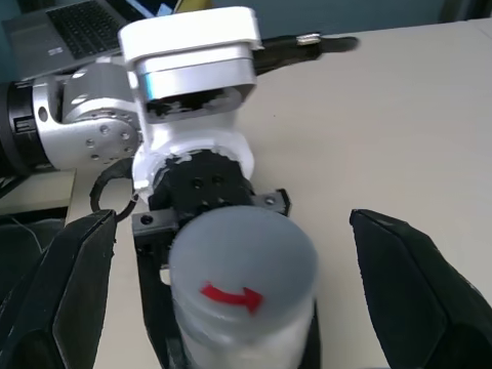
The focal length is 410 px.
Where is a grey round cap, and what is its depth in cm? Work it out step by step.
Position in the image: (243, 264)
Edge pixels: (169, 270), (316, 270)
Apparent size = 316 - 169 = 147 px
True size ≈ 4.5 cm
Depth = focal length × true size / apparent size = 410 × 4.5 / 147 = 12.6 cm
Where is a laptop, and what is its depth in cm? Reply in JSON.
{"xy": [58, 39], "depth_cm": 58.4}
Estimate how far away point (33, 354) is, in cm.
7.4
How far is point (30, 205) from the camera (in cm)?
108.5
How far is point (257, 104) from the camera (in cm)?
51.4
